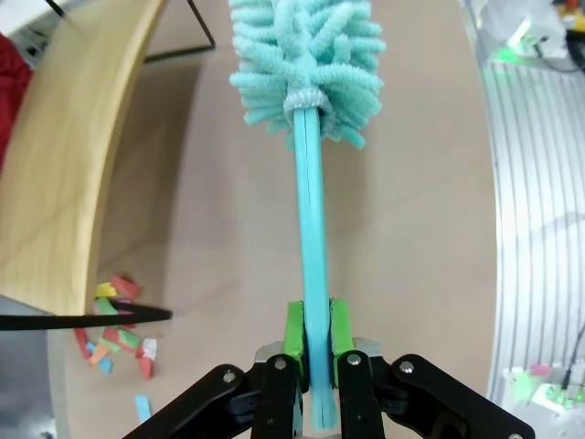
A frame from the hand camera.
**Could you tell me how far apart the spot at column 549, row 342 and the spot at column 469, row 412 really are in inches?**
21 in

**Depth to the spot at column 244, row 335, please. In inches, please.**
15 in

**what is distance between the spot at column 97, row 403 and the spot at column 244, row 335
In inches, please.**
11 in

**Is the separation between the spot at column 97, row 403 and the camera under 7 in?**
no

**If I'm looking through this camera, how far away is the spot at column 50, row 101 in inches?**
11 in

